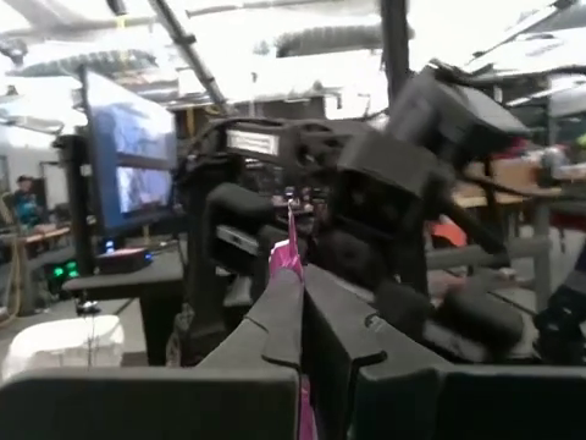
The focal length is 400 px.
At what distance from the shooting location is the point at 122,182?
1.063m

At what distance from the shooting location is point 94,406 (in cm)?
3.4

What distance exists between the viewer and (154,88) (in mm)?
4572

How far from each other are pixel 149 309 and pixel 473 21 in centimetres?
461.9

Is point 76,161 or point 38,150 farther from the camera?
point 38,150

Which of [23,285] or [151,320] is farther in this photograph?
[23,285]

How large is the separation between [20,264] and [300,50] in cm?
405.7

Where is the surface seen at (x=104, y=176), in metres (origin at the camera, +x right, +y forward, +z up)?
(-0.484, 0.975, 0.111)

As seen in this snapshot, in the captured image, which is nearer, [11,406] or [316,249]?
[11,406]

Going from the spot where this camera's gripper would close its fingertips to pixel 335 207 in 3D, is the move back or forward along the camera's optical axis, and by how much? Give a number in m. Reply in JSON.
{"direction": "forward", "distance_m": 0.131}

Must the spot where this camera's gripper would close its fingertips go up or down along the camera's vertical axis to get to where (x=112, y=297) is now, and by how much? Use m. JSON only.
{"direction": "down", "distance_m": 0.192}

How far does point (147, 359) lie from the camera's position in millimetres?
1658

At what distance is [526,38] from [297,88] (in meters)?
2.571

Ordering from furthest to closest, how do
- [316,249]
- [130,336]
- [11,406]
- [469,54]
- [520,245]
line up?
[469,54] > [520,245] > [130,336] > [316,249] > [11,406]

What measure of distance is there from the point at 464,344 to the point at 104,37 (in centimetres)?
516.1

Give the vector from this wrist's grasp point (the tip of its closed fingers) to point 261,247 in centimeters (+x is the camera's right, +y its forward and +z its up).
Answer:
(-2.1, 13.3, 0.3)

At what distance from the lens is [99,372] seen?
0.034 meters

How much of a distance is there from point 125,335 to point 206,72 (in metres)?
3.500

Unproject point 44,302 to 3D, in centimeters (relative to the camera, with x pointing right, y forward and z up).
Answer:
(-295.3, 443.8, -97.8)

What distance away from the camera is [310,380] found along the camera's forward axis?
8.9cm

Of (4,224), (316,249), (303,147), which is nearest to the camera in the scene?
(316,249)

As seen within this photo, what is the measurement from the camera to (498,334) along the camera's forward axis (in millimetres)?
207

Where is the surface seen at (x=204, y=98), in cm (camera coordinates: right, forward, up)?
(-107.3, 469.7, 146.2)

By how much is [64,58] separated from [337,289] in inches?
211.21

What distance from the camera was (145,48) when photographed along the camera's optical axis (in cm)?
442.4

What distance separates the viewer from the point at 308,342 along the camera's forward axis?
88 millimetres

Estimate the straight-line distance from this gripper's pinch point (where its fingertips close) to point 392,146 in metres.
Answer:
0.136
